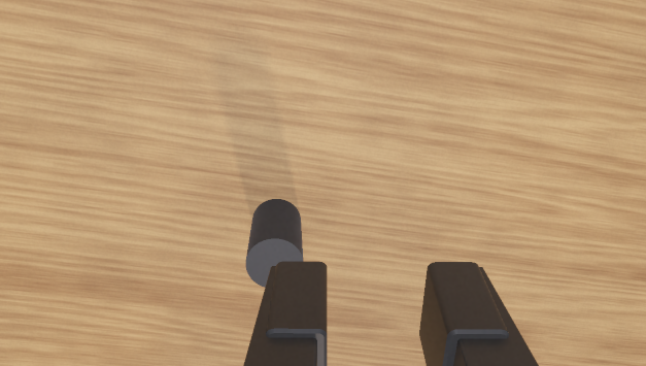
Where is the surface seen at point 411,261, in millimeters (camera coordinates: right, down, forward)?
(35, 31, 190)

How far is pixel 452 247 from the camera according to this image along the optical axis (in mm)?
189

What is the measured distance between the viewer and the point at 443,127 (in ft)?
0.556

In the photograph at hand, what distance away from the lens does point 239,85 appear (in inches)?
6.25

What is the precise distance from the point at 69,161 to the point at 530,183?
0.553ft

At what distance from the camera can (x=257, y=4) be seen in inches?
5.89

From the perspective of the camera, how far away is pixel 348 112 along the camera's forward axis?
0.165 meters

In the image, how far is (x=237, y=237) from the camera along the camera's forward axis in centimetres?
18.0

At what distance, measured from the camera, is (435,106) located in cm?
16.6

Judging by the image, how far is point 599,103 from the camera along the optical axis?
17.0 centimetres

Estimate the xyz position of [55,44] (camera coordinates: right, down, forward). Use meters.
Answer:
(-0.086, -0.044, 0.150)
